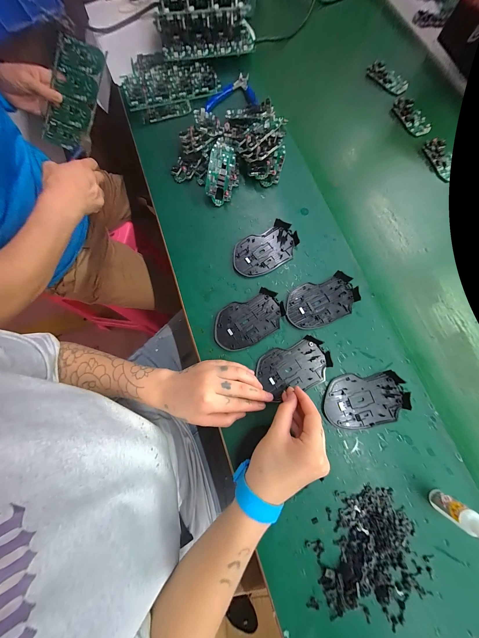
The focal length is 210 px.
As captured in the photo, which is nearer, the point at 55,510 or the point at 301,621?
the point at 55,510

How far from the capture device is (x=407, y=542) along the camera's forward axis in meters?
0.265

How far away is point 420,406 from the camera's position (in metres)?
0.300

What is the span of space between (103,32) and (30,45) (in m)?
0.271

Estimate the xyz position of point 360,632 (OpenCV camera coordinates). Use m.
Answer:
(0.141, 0.365, 0.245)

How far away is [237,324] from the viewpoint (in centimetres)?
33.4

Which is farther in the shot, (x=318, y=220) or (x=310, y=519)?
(x=318, y=220)

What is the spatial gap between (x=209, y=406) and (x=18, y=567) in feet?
0.560

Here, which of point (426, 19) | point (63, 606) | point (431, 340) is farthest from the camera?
point (426, 19)

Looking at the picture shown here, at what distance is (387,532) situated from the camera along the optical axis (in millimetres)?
266

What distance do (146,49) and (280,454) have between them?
0.822m

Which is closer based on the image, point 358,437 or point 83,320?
point 358,437

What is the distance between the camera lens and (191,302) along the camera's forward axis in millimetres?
350

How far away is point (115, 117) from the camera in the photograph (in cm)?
57.3

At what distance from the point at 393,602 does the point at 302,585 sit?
0.356ft

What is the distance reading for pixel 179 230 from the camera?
0.399 metres

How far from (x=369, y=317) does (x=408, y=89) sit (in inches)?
21.08

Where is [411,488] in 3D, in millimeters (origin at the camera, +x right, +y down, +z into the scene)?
(229, 226, 281)

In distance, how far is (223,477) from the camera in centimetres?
41.2

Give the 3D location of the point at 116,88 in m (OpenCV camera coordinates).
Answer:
(-0.280, -0.525, 0.479)

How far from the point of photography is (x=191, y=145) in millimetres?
392

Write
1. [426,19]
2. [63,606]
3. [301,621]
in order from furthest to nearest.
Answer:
1. [426,19]
2. [301,621]
3. [63,606]

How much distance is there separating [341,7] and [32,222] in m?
0.862
